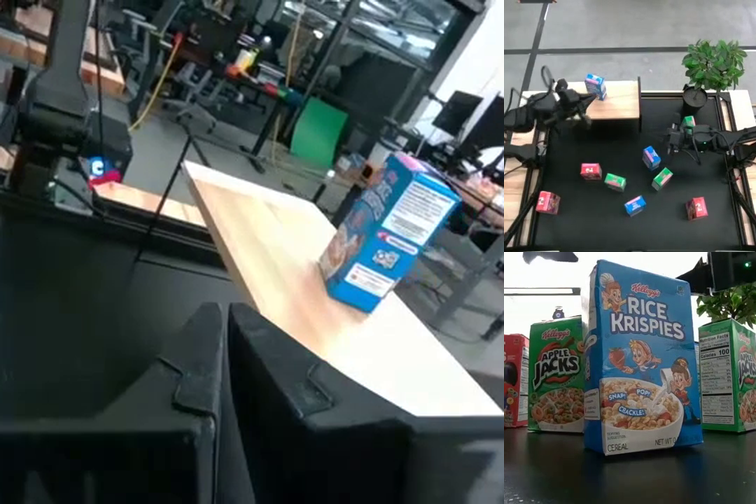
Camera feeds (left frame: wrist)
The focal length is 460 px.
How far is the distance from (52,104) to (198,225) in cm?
27.4

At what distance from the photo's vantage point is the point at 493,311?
3.603 m

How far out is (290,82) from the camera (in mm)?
4496

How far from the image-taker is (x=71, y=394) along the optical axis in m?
0.361

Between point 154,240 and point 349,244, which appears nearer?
point 349,244

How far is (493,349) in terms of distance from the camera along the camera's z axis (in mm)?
3369

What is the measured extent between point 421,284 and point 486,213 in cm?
76.0

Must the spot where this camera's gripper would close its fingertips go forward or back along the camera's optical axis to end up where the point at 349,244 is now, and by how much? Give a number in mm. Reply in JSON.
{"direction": "forward", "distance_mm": 298}

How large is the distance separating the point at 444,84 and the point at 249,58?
1906 millimetres

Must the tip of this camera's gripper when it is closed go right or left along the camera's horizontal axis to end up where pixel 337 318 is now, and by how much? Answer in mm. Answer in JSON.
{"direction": "right", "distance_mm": 72}

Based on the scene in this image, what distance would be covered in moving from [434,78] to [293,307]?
201.48 inches

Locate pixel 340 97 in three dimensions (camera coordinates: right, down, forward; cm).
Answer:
(87.4, -155.4, 470.0)

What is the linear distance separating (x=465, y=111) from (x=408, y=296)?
1815 mm

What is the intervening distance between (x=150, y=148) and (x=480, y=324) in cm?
286.7

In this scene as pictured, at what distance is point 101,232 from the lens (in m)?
0.600

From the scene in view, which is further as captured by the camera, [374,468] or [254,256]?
[254,256]

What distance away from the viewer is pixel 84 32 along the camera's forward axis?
0.528 meters

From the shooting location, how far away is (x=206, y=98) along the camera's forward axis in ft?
14.415

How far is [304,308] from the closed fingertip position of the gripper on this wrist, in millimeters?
257

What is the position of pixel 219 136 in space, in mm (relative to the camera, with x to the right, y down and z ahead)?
(-335, -1144, 4496)

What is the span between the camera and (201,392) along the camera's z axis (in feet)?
0.212

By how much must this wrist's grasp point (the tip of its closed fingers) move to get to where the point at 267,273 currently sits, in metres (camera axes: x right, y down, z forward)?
(0.015, 0.000, 0.274)

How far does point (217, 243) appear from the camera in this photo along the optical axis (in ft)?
1.338

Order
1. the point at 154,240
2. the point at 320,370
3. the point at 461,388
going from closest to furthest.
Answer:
the point at 320,370, the point at 461,388, the point at 154,240

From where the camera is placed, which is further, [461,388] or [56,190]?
[56,190]

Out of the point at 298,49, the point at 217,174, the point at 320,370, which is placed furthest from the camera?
the point at 298,49

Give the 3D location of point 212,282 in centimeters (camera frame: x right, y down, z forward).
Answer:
(-5.8, 4.2, 63.9)
